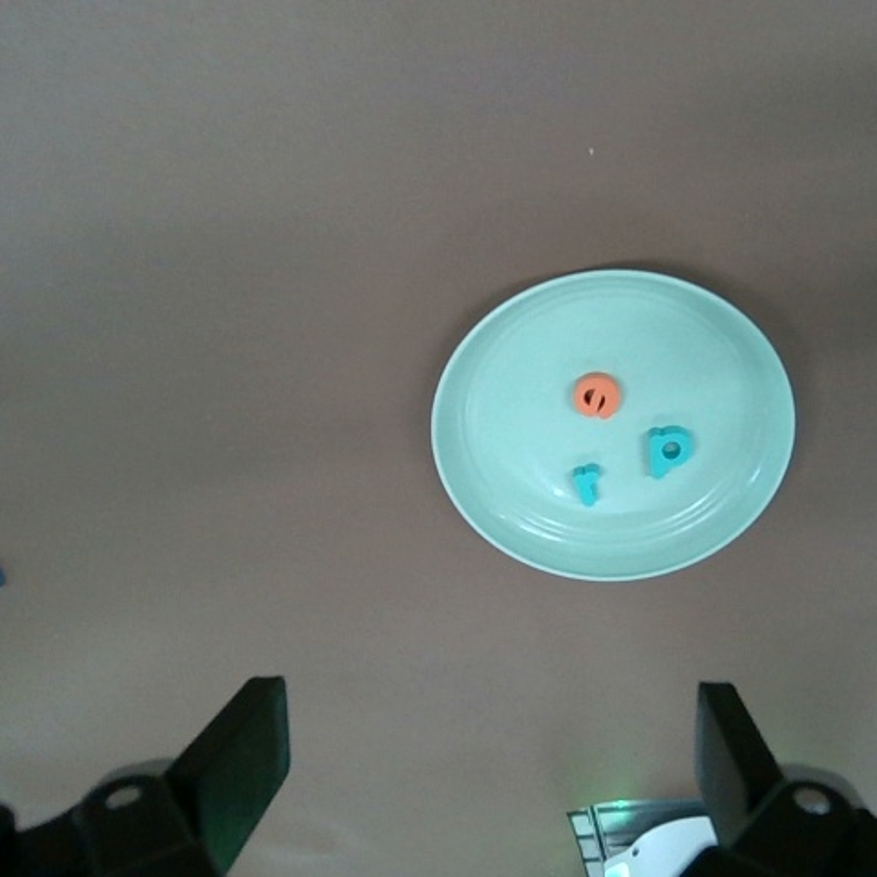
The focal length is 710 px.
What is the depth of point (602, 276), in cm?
34.7
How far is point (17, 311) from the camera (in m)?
0.393
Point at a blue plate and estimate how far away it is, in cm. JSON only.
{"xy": [697, 373], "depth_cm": 38.8}
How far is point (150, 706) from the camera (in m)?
0.568
